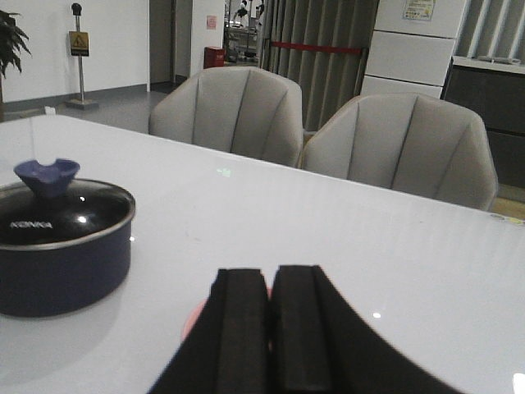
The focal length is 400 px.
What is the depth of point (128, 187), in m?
0.735
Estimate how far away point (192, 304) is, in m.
0.455
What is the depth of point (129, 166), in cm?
83.0
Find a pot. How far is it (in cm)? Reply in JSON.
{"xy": [66, 226], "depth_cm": 39.4}
